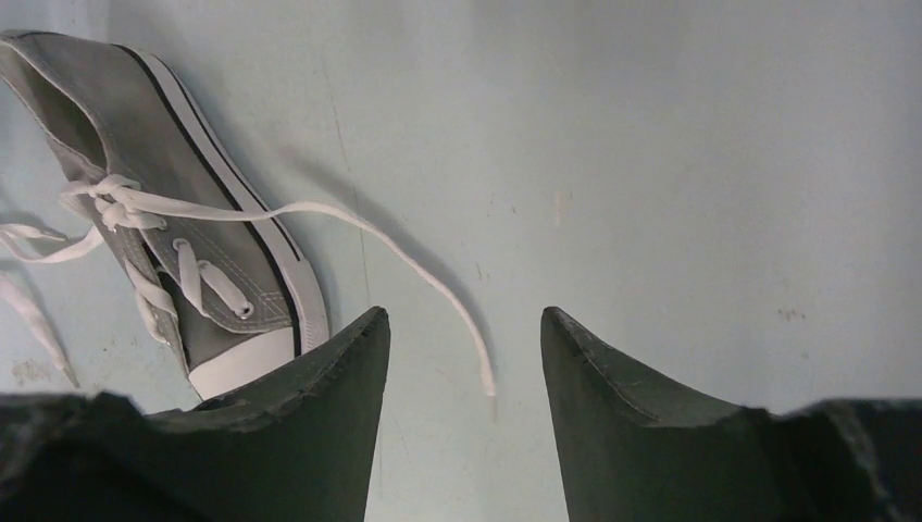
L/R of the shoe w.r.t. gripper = left
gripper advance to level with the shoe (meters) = 0.09
